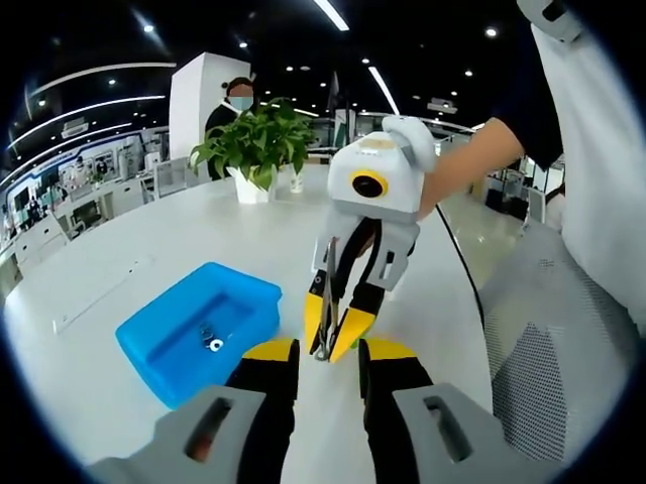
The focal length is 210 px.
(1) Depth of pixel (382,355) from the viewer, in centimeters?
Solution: roughly 8.5 centimeters
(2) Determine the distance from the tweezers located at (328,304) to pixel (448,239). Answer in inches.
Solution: roughly 17.7 inches
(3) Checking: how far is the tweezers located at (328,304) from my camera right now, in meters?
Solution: roughly 0.146 meters
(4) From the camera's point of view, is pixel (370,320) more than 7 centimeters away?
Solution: yes
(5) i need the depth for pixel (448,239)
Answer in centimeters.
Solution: roughly 47.3 centimeters
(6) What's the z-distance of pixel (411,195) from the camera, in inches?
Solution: roughly 5.7 inches
